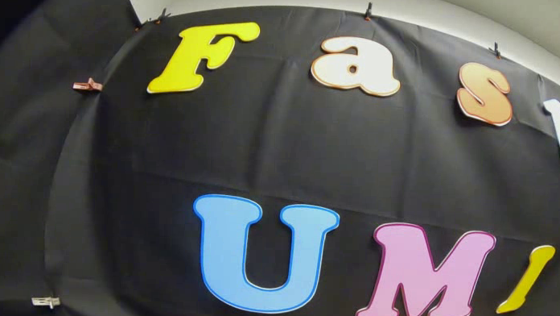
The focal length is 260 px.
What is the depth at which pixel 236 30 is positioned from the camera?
721 millimetres

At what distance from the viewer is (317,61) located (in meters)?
0.65

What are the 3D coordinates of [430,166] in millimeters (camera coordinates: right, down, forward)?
(352, 9, 533)

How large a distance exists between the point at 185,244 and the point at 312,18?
31.91 inches

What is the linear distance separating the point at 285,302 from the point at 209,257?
8.47 inches

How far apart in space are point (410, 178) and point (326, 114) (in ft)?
0.86

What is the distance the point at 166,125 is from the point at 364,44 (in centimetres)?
58.7

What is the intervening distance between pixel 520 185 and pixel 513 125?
208 millimetres

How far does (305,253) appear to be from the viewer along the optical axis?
52.6 centimetres

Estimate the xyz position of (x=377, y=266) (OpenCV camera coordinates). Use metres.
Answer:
(0.218, 0.273, 0.499)

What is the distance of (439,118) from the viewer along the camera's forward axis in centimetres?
56.3

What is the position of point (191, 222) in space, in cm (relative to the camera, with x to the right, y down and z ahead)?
(-21.5, 16.2, 56.7)

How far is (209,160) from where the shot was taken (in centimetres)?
59.6

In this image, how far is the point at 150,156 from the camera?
0.62 m

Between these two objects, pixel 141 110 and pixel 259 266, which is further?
pixel 141 110

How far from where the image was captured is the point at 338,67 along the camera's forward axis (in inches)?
25.14

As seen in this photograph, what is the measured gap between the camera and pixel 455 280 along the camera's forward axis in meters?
0.46

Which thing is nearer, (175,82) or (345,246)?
(345,246)

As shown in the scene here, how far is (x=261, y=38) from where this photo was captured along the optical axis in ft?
2.29

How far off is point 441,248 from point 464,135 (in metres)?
0.34
